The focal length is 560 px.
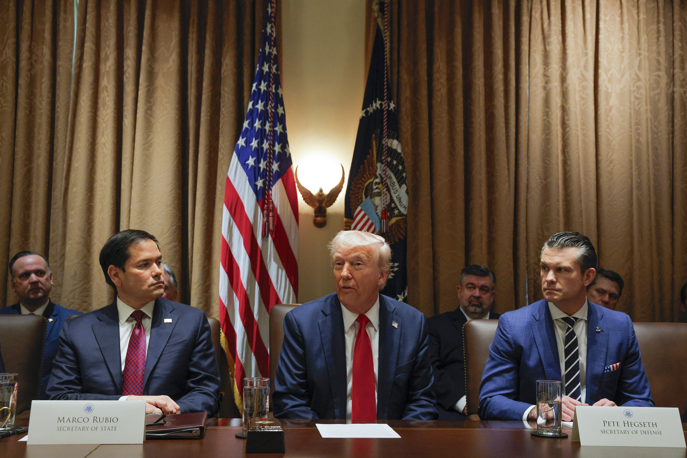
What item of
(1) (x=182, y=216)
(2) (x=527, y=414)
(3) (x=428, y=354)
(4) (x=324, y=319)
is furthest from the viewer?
(1) (x=182, y=216)

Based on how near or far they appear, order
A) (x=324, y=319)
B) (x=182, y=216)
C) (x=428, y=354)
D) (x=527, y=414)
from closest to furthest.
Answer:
(x=527, y=414)
(x=324, y=319)
(x=428, y=354)
(x=182, y=216)

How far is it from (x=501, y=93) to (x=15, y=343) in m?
3.50

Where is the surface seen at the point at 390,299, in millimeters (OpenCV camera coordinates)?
(226, 344, 2727)

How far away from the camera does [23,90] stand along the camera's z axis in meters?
3.97

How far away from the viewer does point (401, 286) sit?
3.95m

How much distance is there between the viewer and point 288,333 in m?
2.56

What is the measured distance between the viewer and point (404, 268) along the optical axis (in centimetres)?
398

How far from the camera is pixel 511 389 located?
2.45m

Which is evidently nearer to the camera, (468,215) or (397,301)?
(397,301)

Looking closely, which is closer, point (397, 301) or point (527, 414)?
point (527, 414)

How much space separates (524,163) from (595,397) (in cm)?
220

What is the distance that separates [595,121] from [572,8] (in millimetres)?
885

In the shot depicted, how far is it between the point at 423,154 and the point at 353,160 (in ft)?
1.69

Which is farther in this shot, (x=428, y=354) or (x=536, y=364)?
(x=428, y=354)

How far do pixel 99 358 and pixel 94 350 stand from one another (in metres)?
0.05

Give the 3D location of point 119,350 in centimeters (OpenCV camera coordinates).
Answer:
(-102, 55, 255)

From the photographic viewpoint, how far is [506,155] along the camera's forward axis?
419cm

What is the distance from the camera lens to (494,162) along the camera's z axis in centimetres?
420

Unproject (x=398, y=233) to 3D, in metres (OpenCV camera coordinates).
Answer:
(0.39, 0.03, 3.99)

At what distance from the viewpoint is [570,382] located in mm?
2441

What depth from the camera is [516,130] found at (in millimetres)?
4297

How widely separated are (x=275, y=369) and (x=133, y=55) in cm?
249
